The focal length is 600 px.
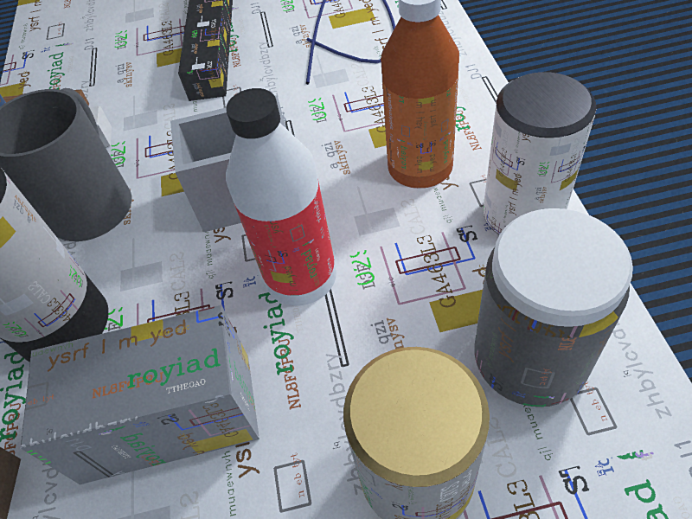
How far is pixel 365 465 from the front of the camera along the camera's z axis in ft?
0.960

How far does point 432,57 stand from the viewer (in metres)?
0.435

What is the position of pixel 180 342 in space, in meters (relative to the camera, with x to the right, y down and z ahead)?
(-0.105, 0.052, 0.378)

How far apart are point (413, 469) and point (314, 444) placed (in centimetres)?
13.8

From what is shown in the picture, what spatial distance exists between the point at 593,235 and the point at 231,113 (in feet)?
0.717

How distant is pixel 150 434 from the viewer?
0.371m

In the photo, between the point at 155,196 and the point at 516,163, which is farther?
the point at 155,196

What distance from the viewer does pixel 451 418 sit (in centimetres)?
29.7

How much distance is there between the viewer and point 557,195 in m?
0.442

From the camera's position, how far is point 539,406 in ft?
1.314

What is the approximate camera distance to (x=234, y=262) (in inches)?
20.01

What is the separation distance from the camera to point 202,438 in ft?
1.287

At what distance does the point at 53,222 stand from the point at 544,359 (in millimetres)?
419

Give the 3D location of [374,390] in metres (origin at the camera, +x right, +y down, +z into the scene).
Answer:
(0.015, 0.068, 0.310)

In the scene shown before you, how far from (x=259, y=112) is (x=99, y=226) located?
0.851 feet

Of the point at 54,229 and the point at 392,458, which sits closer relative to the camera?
the point at 392,458

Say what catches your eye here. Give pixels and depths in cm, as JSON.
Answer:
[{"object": "can", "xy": [416, 433], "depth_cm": 29.5}, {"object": "mug", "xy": [63, 166], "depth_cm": 47.6}, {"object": "bottle", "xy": [278, 201], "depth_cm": 37.7}]

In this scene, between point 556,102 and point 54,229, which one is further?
point 54,229
